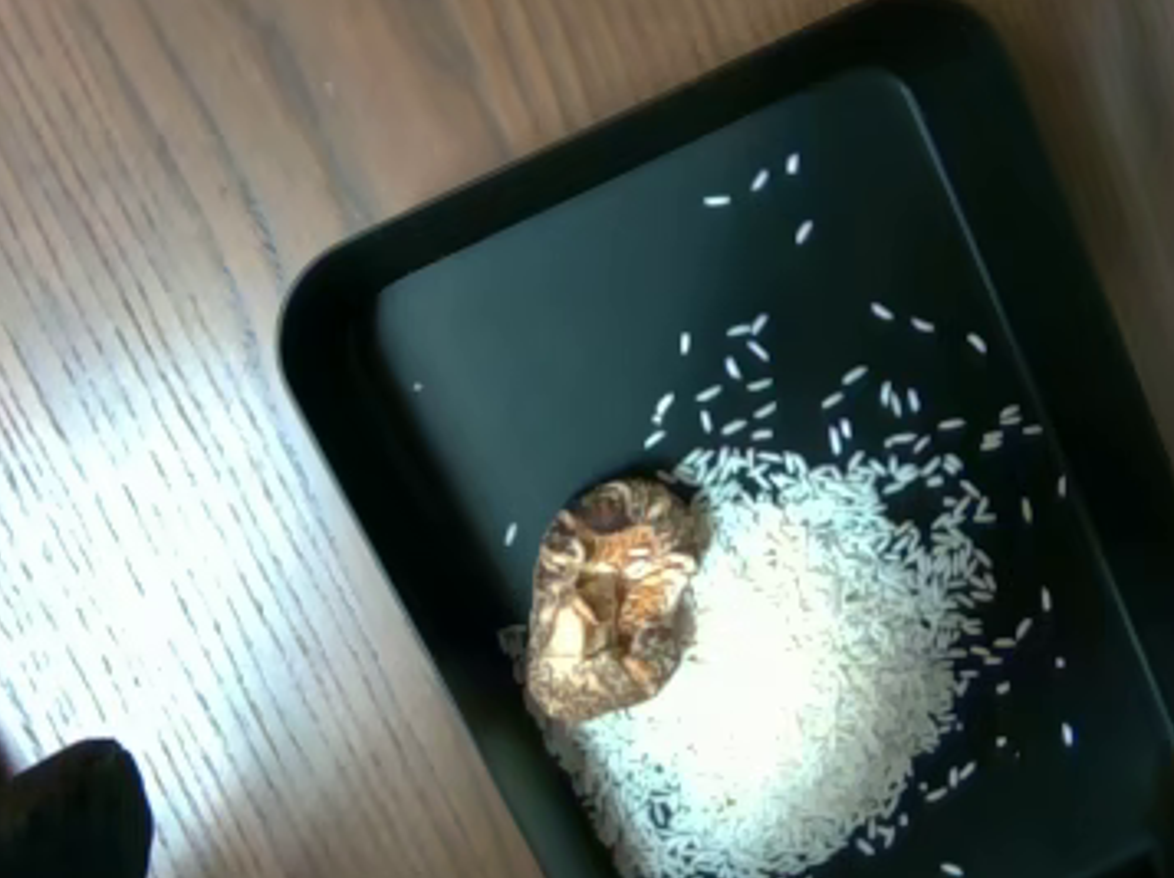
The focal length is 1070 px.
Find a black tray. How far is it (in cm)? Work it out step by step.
Position in the image: (488, 323)
Endpoints: (483, 741), (1151, 432)
Size in pixels = sqrt((1151 - 483)**2 + (741 - 432)**2) = 736 px
Physical size ~ 19.4 cm
Distance from the camera = focal length * physical size / size in pixels = 1070 * 19.4 / 736 = 28.2 cm
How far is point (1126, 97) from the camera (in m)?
0.301
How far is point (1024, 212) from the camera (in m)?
0.278
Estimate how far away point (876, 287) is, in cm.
29.5
